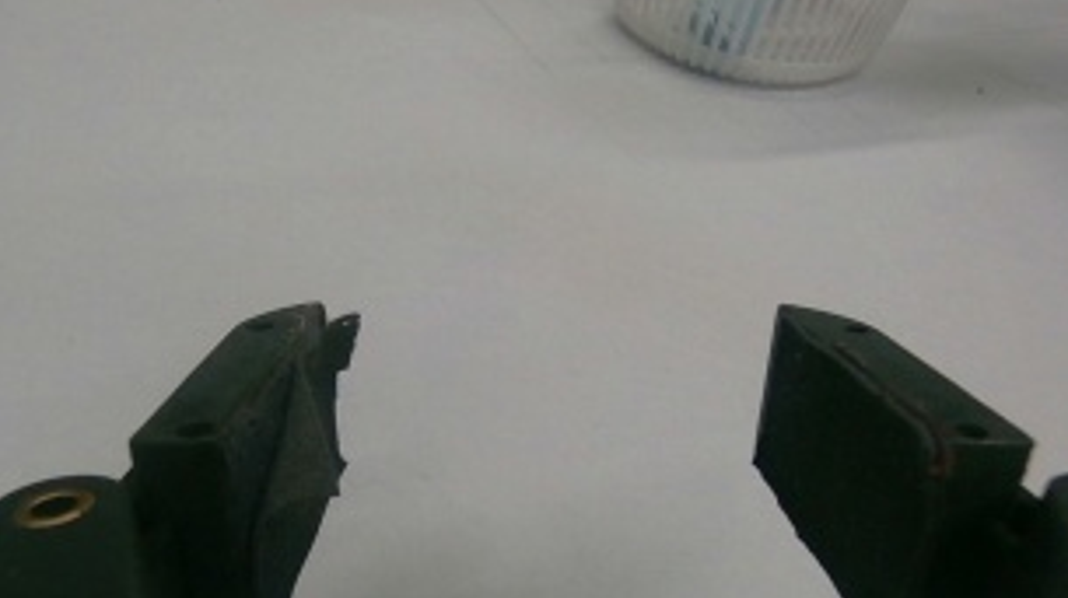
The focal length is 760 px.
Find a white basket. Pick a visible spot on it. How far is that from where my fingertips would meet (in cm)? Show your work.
Where the fingertips would meet: at (545, 376), depth ≈ 10.8 cm
White basket: at (775, 36), depth ≈ 29.7 cm
Forward = object depth - fingertip depth = 29.7 - 10.8 = 18.9 cm
Right of the fingertips ≈ 9.9 cm
Down from the fingertips ≈ -14.2 cm
Total distance = √(forward² + right² + down²) = √(18.9² + 9.9² + (-14.2)²) = 25.6 cm
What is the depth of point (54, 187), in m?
0.209
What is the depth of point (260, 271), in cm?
20.0
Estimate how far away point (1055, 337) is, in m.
0.236
